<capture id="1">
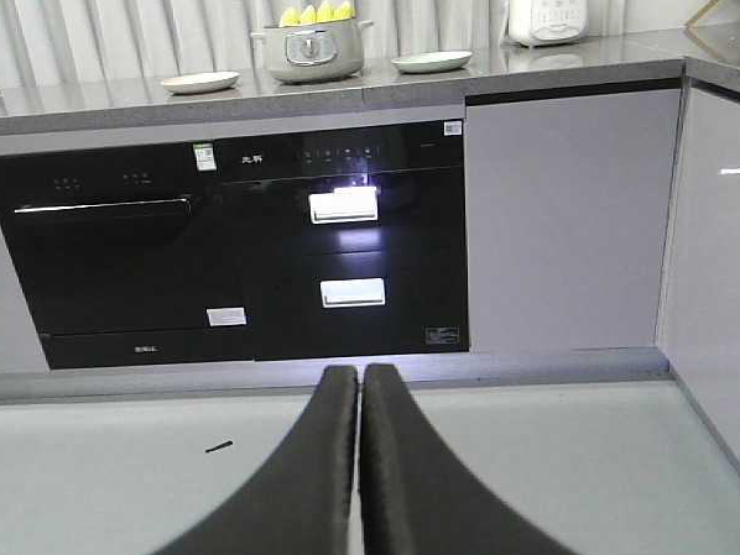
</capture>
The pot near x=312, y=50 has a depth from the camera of 1.40 m.
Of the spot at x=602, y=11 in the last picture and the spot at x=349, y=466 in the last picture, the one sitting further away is the spot at x=602, y=11 in the last picture.
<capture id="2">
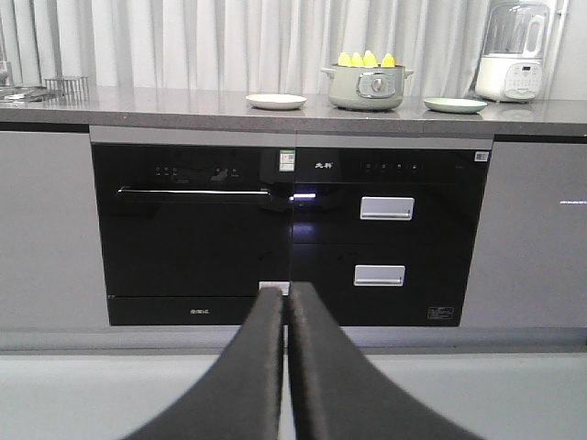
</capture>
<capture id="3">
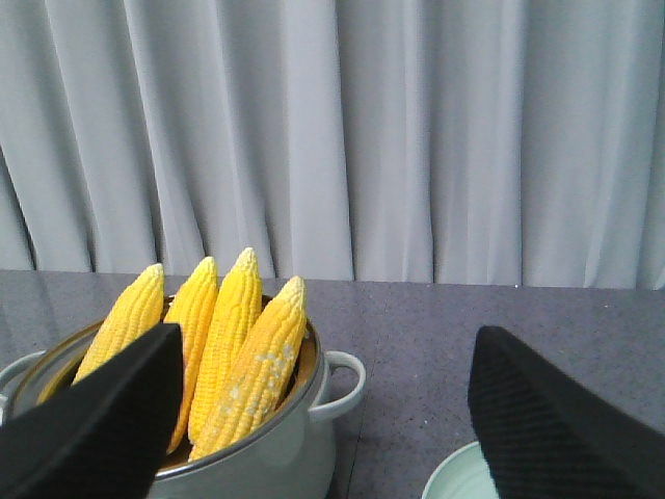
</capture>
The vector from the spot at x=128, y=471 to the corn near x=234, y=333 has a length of 0.37 m.
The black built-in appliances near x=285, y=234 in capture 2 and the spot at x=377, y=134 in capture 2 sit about 0.41 m from each other.
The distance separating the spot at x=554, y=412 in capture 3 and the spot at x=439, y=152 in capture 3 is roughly 0.67 m.
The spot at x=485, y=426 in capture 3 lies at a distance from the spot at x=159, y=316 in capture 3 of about 0.42 m.
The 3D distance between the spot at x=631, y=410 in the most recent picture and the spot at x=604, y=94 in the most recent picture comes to 0.38 m.
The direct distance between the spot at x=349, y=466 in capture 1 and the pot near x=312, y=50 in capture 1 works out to 1.43 m.
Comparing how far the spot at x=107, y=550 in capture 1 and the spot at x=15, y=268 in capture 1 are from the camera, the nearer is the spot at x=107, y=550 in capture 1.
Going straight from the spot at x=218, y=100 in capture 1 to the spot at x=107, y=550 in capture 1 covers 0.98 m.
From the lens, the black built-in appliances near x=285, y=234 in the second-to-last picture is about 1.42 m away.
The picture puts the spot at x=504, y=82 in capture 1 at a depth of 1.32 m.
